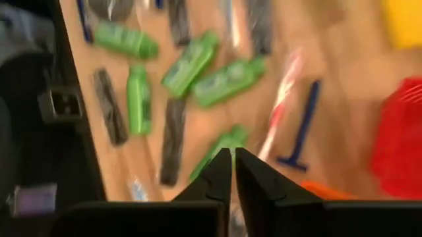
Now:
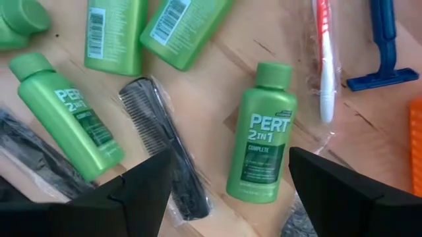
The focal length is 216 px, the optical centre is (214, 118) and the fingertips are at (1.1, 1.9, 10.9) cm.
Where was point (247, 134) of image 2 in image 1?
[212, 154]
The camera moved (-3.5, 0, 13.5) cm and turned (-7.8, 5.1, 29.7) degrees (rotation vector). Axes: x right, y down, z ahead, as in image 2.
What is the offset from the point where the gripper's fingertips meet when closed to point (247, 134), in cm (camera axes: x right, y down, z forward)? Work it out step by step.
Match in image 1: (212, 154)
Lens distortion: small
Without the rotation = (212, 154) rotated by (7.8, -5.1, -29.7) degrees = (204, 127)
Parallax in x = 204 - 247 = -43 px
Pixels from centre = 204 - 214 = -10 px
Depth = (focal length · move right - pixels from centre · move ahead) / parallax = (216 · (-3.5) - (-10) · 13.5) / (-43) = (-756 - (-135)) / (-43) = -621 / (-43) = 14.4 cm
Right of the camera = (x - centre x) · depth / focal length = (247 - 214) · 14.4 / 216 = 2.2 cm
Down from the camera = (y - centre y) · depth / focal length = (134 - 118) · 14.4 / 216 = 1.1 cm
Offset = (right, down, depth) - fingertips = (2.2, 1.1, 14.4) - (1.1, 1.9, 10.9) = (1.1, -0.8, 3.5) cm
Between the fingers? no
